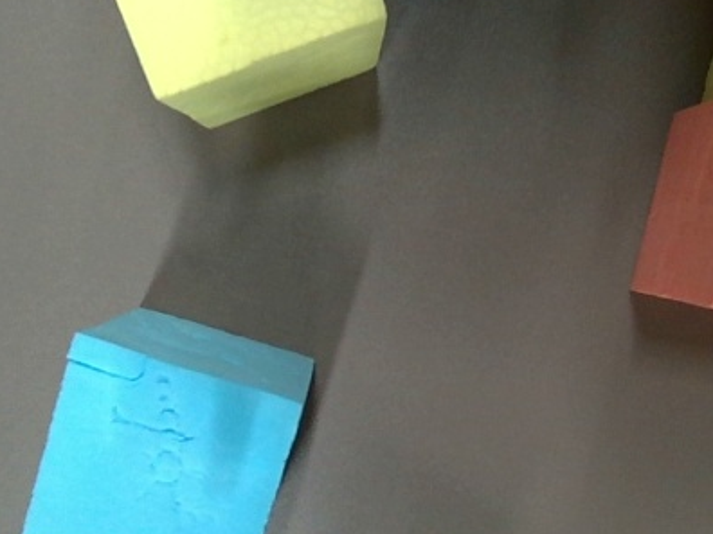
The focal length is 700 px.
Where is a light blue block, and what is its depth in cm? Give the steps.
Position in the image: (175, 412)
Edges: (52, 417), (280, 477)
Size in the image = √((280 − 52)² + (477 − 417)²) = 236 px
Real size ≈ 6.1 cm
Distance = focal length × real size / size in the image = 700 × 6.1 / 236 = 18.1 cm
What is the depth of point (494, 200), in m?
0.237
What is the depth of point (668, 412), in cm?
25.3
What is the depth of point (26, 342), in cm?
23.5
